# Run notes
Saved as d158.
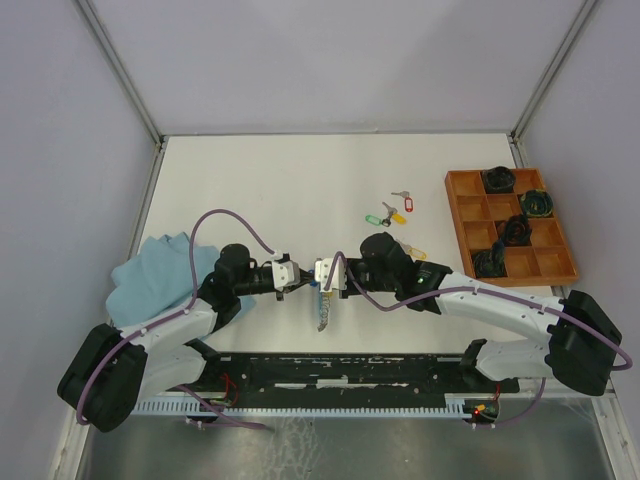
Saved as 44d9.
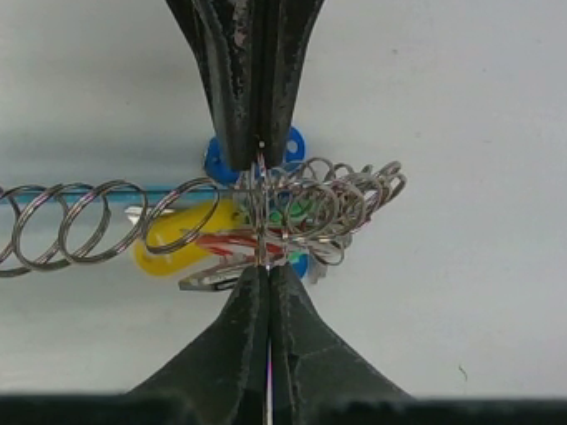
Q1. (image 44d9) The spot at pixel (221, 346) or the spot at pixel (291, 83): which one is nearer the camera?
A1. the spot at pixel (221, 346)

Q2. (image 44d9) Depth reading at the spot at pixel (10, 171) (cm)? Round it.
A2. roughly 25 centimetres

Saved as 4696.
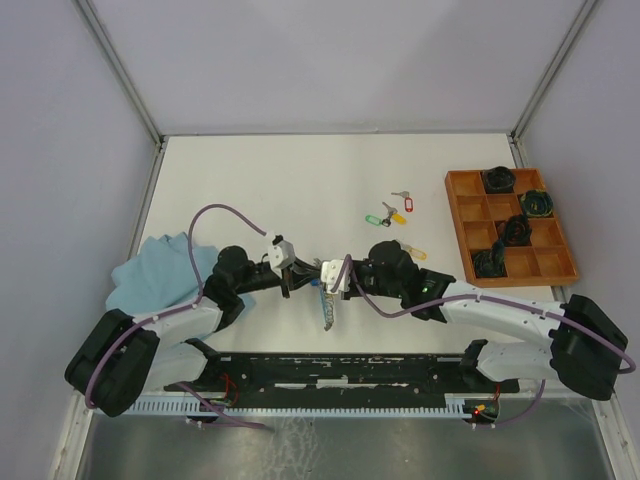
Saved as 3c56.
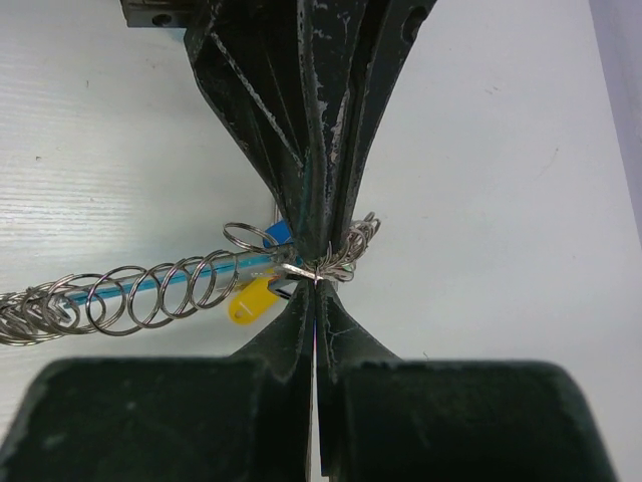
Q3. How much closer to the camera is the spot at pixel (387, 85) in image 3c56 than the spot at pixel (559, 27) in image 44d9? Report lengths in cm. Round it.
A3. 26 centimetres

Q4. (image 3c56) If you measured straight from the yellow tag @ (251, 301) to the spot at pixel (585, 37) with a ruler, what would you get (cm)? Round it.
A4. roughly 60 centimetres

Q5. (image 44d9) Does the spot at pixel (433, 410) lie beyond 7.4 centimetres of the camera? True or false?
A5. false

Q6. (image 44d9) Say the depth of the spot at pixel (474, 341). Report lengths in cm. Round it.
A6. roughly 34 centimetres

